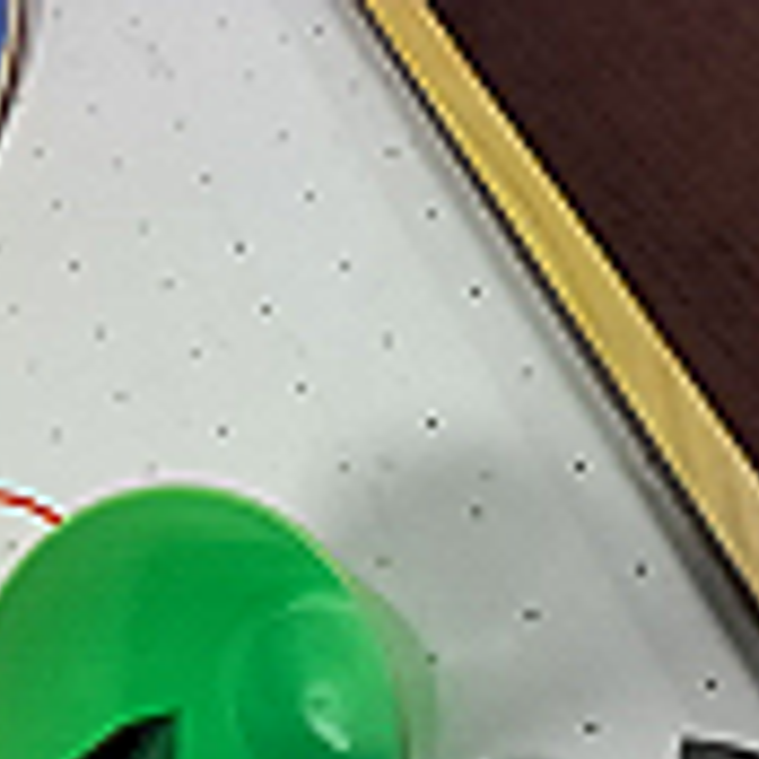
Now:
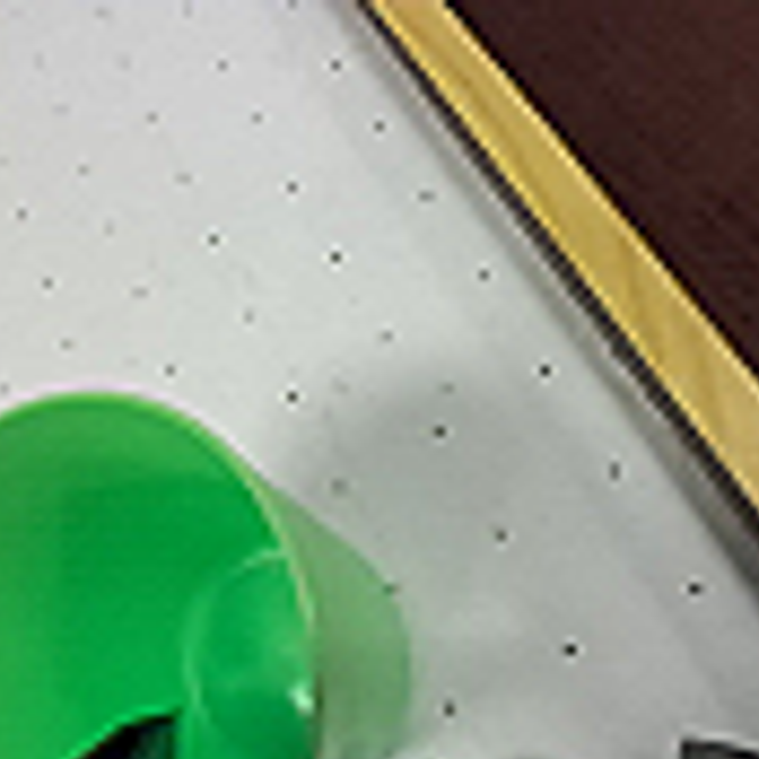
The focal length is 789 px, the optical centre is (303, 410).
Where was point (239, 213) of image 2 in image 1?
[293, 286]
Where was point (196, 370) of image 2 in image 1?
[249, 435]
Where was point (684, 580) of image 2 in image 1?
[699, 673]
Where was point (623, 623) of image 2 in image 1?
[642, 708]
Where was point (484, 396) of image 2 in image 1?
[521, 487]
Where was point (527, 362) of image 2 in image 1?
[564, 457]
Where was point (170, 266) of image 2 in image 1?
[223, 330]
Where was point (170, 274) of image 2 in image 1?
[223, 338]
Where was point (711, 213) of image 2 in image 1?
[701, 245]
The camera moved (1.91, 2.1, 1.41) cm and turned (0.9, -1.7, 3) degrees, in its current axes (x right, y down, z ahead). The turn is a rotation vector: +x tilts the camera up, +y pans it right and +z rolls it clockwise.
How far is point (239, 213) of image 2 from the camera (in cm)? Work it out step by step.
Same point in image 1: (293, 286)
Lens distortion: small
With the camera's turn undone = (293, 286) rotated by (-0.9, 1.7, -3) degrees = (310, 299)
Parallax in y = 299 - 213 = 86 px
Pixels from centre = 299 - 410 = -111 px
Depth = (focal length · move down - pixels from centre · move ahead) / parallax = (789 · 2.1 - (-111) · 1.41) / 86 = (1656.9 - (-156.51)) / 86 = 1813.41 / 86 = 21.1 cm
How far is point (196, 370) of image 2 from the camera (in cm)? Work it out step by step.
Same point in image 1: (249, 435)
Lens distortion: small
With the camera's turn undone = (249, 435) rotated by (-0.9, 1.7, -3) degrees = (274, 450)
Parallax in y = 450 - 370 = 80 px
Pixels from centre = 450 - 410 = 40 px
Depth = (focal length · move down - pixels from centre · move ahead) / parallax = (789 · 2.1 - 40 · 1.41) / 80 = (1656.9 - 56.4) / 80 = 1600.5 / 80 = 20.0 cm
